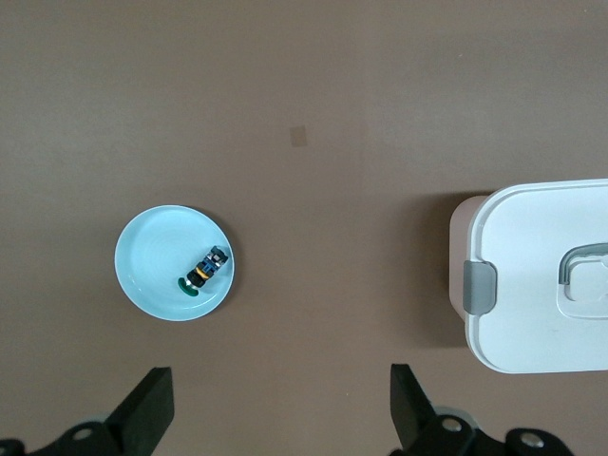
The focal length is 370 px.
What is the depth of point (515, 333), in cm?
45.2
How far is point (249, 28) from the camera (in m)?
0.53
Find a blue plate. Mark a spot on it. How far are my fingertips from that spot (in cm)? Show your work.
Where the fingertips would meet: at (283, 371), depth ≈ 16.4 cm
Blue plate: at (163, 242), depth ≈ 58.0 cm
Forward = object depth − fingertip depth = 58.0 − 16.4 = 41.6 cm
Right of the fingertips ≈ -21.6 cm
Down from the fingertips ≈ -4.6 cm
Total distance = √(forward² + right² + down²) = √(41.6² + (-21.6)² + (-4.6)²) = 47.1 cm
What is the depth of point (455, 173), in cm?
56.8
